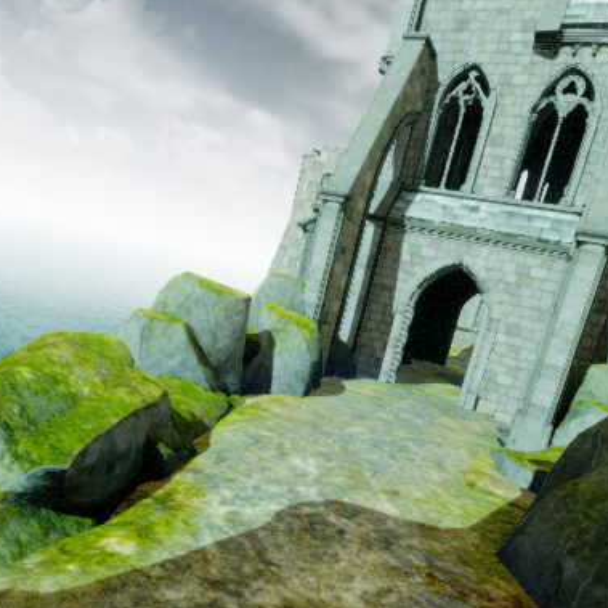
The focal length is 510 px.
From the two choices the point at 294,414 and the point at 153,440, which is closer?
the point at 153,440

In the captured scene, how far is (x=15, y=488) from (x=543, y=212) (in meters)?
17.4

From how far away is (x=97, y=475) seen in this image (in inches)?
242

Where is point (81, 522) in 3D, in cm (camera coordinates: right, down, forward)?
(-270, 265, 581)

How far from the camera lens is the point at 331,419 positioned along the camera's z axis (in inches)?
483

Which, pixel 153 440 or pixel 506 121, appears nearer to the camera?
pixel 153 440

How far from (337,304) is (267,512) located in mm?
10897

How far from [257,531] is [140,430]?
2303 millimetres

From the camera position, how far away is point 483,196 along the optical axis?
18.7 metres

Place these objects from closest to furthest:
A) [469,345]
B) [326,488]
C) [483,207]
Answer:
[326,488] → [483,207] → [469,345]

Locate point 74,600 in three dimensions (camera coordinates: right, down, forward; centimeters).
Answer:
(-207, 268, 423)

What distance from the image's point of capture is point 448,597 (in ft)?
18.7

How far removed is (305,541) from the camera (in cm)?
622

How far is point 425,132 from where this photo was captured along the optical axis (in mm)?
19716

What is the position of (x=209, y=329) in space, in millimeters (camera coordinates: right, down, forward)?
(-2236, 669, 11954)

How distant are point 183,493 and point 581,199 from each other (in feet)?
53.2

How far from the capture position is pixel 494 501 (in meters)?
9.26

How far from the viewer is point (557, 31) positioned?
17650 mm

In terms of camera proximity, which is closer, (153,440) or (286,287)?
(153,440)

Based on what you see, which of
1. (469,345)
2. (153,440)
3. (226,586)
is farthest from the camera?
(469,345)

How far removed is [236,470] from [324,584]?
9.48 ft

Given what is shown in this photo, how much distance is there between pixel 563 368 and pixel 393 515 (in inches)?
300

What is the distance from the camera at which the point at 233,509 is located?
6632 millimetres
